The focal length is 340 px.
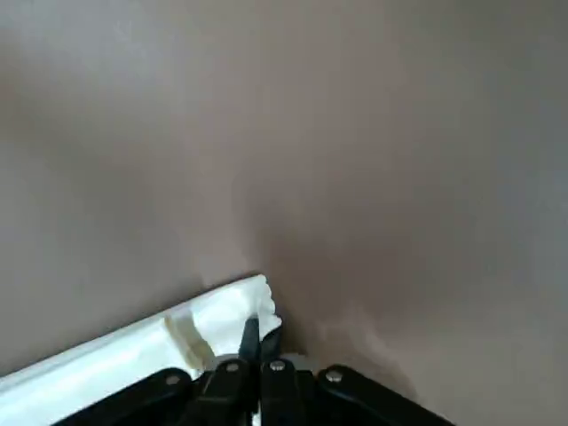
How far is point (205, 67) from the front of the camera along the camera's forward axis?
162 millimetres

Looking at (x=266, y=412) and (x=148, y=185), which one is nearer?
(x=266, y=412)

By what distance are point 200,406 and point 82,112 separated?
161mm

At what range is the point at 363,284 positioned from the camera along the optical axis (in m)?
0.149

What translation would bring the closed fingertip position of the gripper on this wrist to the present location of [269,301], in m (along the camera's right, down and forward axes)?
(0.001, -0.015, 0.001)

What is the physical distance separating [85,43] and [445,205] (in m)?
0.192

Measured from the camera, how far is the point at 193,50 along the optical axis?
163 mm

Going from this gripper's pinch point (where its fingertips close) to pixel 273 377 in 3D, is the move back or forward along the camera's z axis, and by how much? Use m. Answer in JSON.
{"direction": "back", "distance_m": 0.054}

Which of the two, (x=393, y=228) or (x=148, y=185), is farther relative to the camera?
(x=148, y=185)

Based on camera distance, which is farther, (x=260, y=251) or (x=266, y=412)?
(x=260, y=251)

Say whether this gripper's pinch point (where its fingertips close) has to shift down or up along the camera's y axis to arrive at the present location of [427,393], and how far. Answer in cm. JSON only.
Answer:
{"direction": "down", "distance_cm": 2.1}

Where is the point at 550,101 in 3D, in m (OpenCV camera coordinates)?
(0.104, -0.044, 0.133)

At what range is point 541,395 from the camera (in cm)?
13.5

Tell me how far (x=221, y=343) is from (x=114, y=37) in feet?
0.525

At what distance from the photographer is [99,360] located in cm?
16.8

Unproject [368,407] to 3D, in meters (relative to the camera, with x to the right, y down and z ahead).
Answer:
(0.022, 0.050, 0.088)

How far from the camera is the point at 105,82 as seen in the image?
0.174 metres

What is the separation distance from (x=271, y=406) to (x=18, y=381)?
170 millimetres

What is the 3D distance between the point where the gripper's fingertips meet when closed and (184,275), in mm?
49

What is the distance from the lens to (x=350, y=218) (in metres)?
0.150

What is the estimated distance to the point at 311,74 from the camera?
152 millimetres

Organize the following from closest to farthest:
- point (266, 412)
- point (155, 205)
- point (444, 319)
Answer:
point (266, 412), point (444, 319), point (155, 205)

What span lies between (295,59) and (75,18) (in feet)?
0.391

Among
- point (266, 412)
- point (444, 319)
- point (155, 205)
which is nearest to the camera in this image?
point (266, 412)

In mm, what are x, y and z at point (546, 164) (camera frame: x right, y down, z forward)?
(103, -20, 134)

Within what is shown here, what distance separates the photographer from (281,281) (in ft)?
0.513

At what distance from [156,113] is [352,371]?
144mm
